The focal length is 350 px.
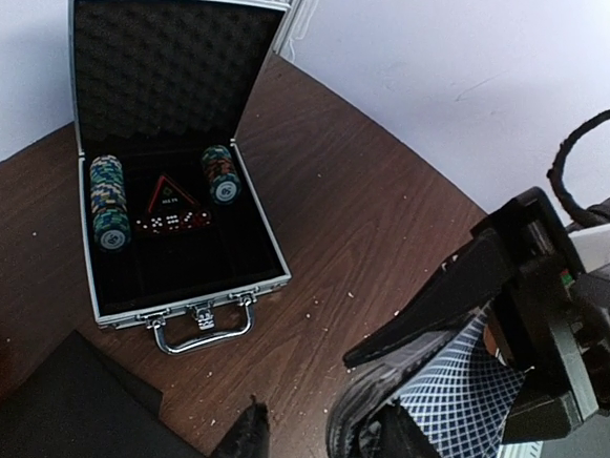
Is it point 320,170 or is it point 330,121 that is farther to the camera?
point 330,121

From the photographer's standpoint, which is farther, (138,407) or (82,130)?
(82,130)

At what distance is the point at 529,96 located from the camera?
53.9cm

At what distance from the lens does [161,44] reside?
29.4cm

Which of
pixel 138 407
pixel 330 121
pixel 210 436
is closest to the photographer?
pixel 138 407

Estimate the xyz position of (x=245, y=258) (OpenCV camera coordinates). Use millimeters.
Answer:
(-66, 33, 384)

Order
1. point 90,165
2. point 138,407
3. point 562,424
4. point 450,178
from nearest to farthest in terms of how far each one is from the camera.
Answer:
point 562,424
point 138,407
point 90,165
point 450,178

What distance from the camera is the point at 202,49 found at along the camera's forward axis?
1.058 feet

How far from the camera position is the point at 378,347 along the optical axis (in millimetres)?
131

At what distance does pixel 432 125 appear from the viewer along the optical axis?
691mm

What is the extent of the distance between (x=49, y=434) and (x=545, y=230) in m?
0.374

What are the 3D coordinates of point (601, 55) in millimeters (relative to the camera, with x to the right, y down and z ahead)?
(514, -313, 416)

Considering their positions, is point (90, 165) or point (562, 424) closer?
point (562, 424)

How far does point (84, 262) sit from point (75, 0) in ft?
0.836

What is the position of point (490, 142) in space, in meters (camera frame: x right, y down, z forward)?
(0.374, -0.178, 0.633)

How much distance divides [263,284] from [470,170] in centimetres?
54.7

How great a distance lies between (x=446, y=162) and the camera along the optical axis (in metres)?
0.714

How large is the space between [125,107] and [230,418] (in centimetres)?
34.1

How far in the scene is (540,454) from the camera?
373 mm

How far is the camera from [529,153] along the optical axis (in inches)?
23.34

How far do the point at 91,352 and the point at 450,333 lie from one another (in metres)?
0.296

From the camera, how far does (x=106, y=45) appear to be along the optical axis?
266mm

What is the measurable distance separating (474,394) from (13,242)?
0.432 m
